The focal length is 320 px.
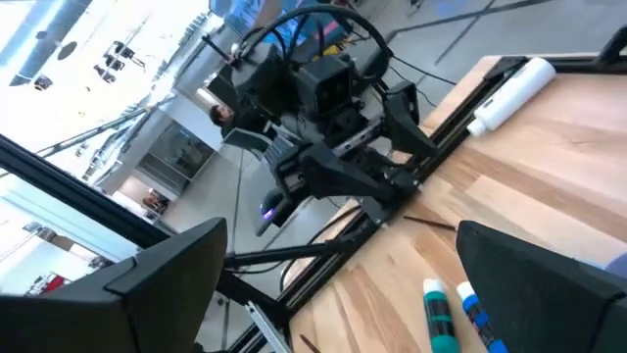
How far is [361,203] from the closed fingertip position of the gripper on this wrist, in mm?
635

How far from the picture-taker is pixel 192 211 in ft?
15.578

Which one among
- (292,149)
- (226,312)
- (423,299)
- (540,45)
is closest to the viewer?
(292,149)

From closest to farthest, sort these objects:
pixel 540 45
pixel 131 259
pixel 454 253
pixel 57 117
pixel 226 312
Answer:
1. pixel 131 259
2. pixel 454 253
3. pixel 540 45
4. pixel 226 312
5. pixel 57 117

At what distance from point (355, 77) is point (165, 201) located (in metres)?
5.222

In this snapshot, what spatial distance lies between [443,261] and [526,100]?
0.330m

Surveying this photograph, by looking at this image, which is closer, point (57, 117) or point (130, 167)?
point (57, 117)

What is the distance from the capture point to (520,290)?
0.079 m

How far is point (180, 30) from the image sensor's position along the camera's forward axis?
419.3cm

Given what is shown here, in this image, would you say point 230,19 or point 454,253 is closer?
point 454,253

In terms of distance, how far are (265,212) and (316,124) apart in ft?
2.383

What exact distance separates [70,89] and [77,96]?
13.2cm

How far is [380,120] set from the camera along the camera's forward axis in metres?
0.350

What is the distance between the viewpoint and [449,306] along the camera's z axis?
445 mm

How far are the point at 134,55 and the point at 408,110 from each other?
461.5 cm

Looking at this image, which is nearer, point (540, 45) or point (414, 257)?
point (414, 257)

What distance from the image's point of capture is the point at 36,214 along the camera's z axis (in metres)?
3.416

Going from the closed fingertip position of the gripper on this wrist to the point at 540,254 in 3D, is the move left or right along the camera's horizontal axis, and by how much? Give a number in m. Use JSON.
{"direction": "right", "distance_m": 0.045}

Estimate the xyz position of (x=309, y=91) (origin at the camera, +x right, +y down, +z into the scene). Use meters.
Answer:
(-0.004, -0.087, 0.320)

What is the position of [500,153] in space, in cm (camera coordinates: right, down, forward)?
(32.5, -4.2, 54.9)

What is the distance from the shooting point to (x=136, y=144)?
179.88 inches

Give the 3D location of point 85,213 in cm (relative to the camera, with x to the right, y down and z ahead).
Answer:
(-39.3, 6.1, 54.5)

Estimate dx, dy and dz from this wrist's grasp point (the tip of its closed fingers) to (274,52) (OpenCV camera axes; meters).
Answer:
(-0.053, -0.157, 0.242)

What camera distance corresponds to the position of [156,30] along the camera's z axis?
4057mm

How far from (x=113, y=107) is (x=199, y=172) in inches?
60.69

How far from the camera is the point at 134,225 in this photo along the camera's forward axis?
1.888ft

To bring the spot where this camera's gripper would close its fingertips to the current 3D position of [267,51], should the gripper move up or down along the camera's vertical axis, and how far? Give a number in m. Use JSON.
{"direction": "up", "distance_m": 0.155}
